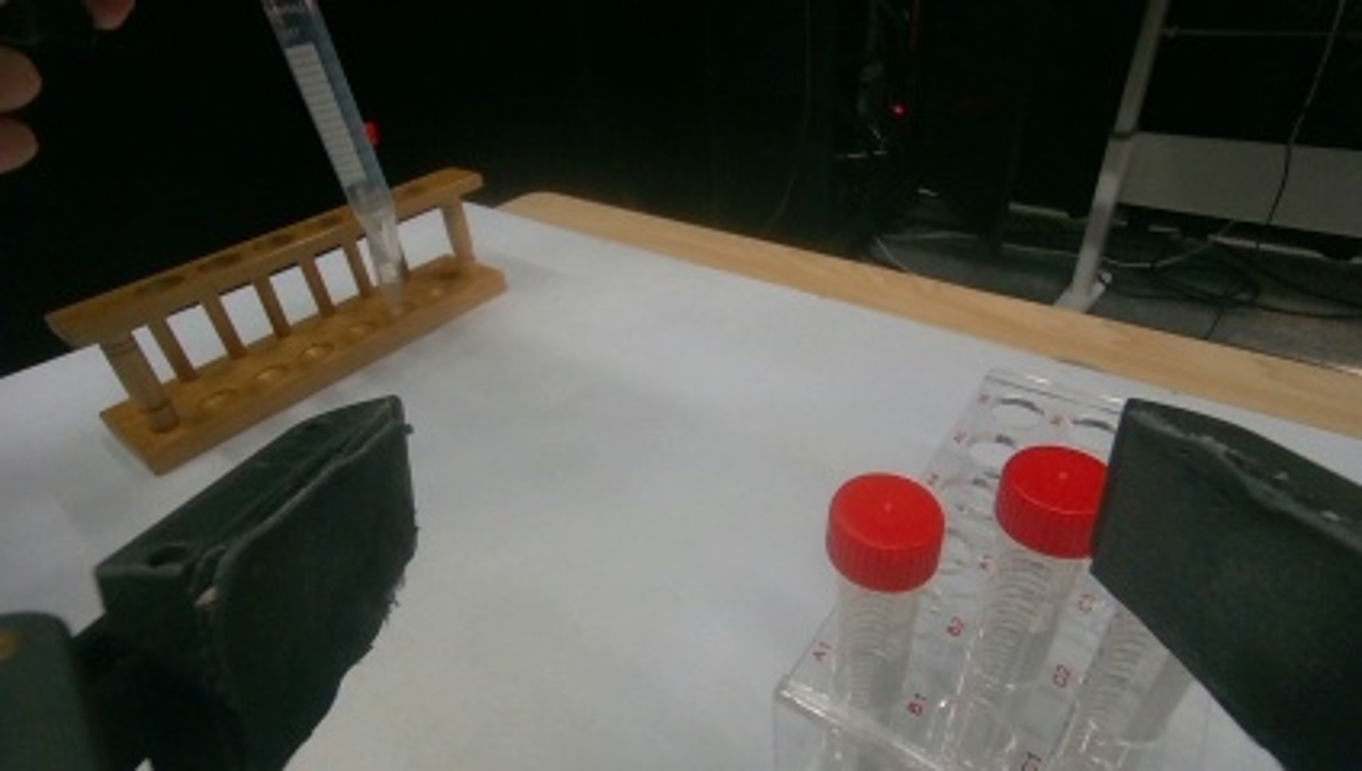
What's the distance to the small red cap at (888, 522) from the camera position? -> About 12.5 cm
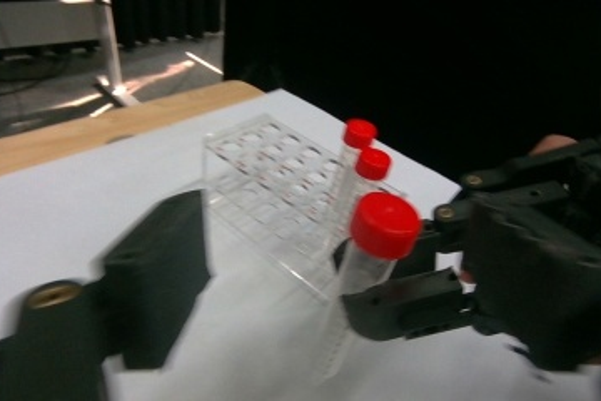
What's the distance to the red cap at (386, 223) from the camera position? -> About 10.7 cm
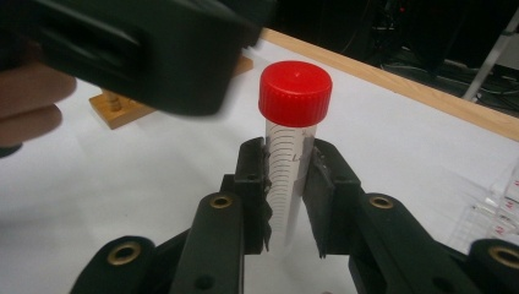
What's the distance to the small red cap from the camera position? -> About 6.1 cm
